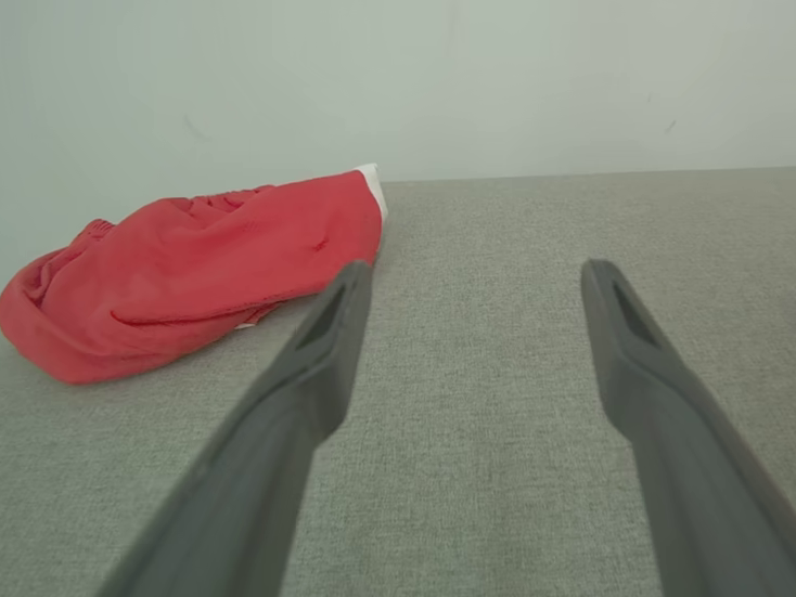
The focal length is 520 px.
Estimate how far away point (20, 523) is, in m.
0.211
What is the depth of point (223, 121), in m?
0.626
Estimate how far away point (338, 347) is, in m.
0.086
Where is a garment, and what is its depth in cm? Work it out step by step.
Position in the image: (168, 276)
Endpoints: (3, 332), (385, 212)
Span in the image = sqrt((385 - 3)^2 + (332 - 212)^2) = 400 px
Actual span: about 22.6 cm
Depth = focal length * actual span / span in the image = 520 * 22.6 / 400 = 29.4 cm
